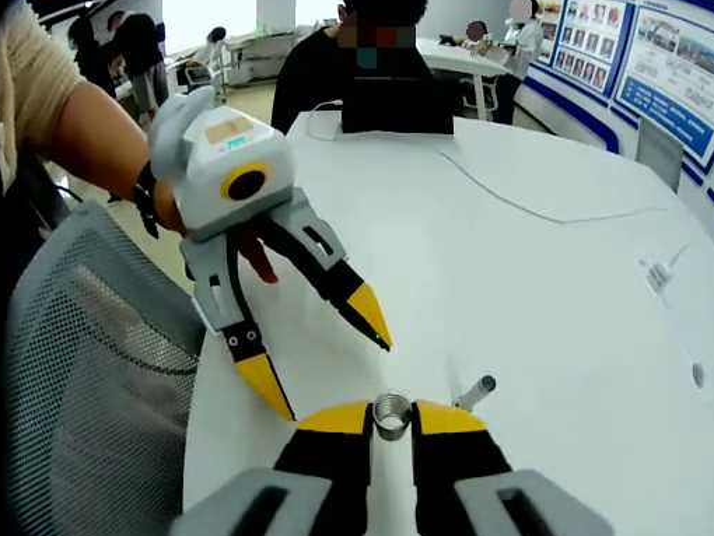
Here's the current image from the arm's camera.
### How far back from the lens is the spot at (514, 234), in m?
The camera is separated from the spot at (514, 234) by 0.340 metres.

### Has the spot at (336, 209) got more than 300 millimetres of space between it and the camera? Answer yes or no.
Yes

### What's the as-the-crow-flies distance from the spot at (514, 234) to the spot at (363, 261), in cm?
In the real scene, the spot at (514, 234) and the spot at (363, 261) are separated by 20.0 centimetres, point to point.

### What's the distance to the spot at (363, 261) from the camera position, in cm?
Relative to the camera, the spot at (363, 261) sits at a depth of 31.1 centimetres.

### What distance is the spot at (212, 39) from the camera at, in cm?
In this image, the depth of the spot at (212, 39) is roughly 242.4 centimetres.

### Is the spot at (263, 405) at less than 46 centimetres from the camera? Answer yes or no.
Yes

